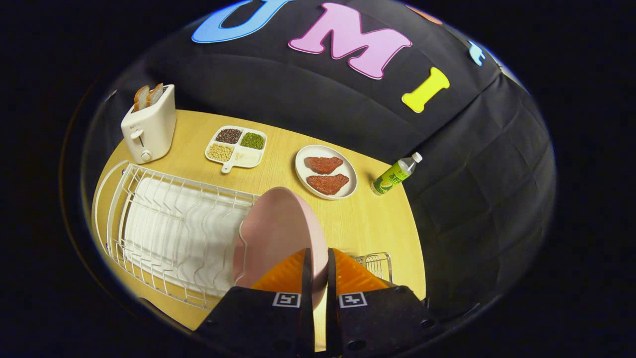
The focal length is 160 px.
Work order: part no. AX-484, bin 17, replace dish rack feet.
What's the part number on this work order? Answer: The part number is AX-484.
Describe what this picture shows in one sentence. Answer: A fisheye view from a gripper over a wooden table with a toaster, a divided tray of small foods, a plate of meat-like pieces, a green bottle, a white wire dish rack and a pink dish, with colorful letters on a dark backdrop.
Is the surface at (257, 227) more in the foreground than the green bottle at (395, 175)? Reply YES or NO. Answer: YES.
How far from the camera would you say the wooden table at (367, 219) is, in inches? Answer: Approximately 17.9 in.
how far away is the surface at (204, 171) from the camera in this shot
Measure in inches. Answer: Approximately 12.2 in.
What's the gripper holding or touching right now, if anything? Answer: It appears to be gripping the edge of a pink dish.
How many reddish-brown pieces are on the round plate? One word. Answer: Two
